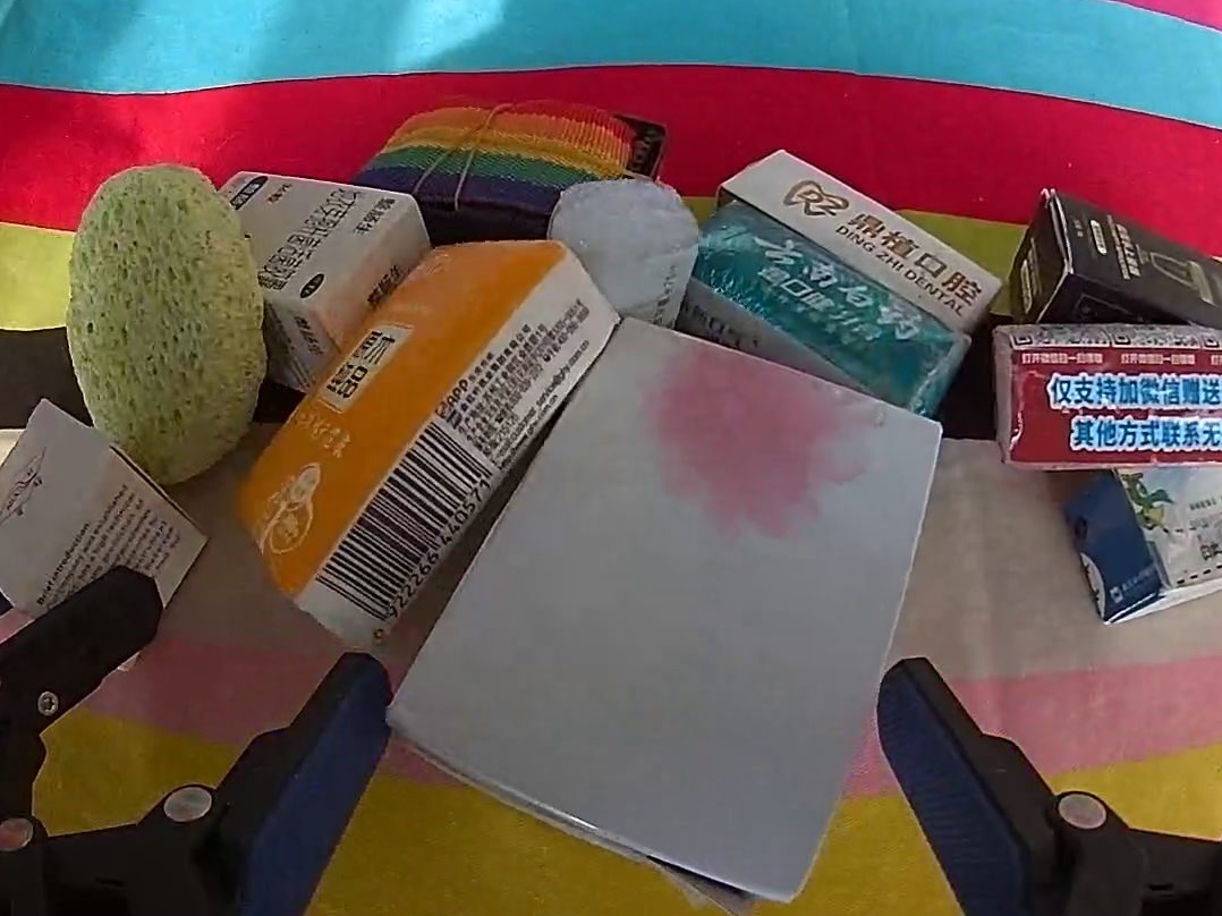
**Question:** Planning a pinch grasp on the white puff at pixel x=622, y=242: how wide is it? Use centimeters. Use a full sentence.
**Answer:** The real width of the white puff at pixel x=622, y=242 is roughly 2.9 cm.

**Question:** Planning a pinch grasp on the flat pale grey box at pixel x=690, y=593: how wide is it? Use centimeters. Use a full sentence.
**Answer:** The real width of the flat pale grey box at pixel x=690, y=593 is roughly 6.3 cm.

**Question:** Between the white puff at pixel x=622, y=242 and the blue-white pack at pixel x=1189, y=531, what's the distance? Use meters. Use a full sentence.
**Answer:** The white puff at pixel x=622, y=242 and the blue-white pack at pixel x=1189, y=531 sit about 0.133 m from each other.

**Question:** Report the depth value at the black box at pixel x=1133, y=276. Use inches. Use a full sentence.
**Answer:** The z-distance from the camera to the black box at pixel x=1133, y=276 is 5.2 in.

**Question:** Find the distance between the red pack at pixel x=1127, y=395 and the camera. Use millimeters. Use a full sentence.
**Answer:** Seen from the camera, the red pack at pixel x=1127, y=395 lies at a depth of 109 mm.

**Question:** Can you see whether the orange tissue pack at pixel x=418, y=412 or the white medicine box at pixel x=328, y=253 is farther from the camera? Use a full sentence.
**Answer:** For the orange tissue pack at pixel x=418, y=412 versus the white medicine box at pixel x=328, y=253, the deeper object is the white medicine box.

